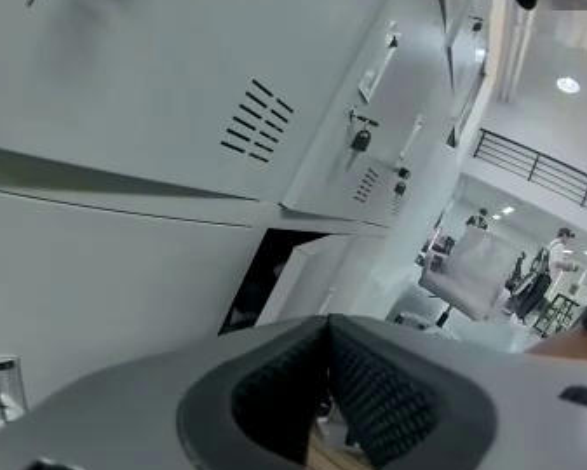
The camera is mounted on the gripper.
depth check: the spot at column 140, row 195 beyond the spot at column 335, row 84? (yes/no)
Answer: no
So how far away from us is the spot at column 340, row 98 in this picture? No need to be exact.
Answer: approximately 274mm
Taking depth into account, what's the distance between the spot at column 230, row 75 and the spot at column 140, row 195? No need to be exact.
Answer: approximately 111mm
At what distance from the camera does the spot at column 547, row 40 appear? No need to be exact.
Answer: approximately 2509mm
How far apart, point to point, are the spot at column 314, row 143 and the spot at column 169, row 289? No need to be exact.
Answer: approximately 219mm
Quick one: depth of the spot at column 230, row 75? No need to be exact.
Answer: approximately 170mm
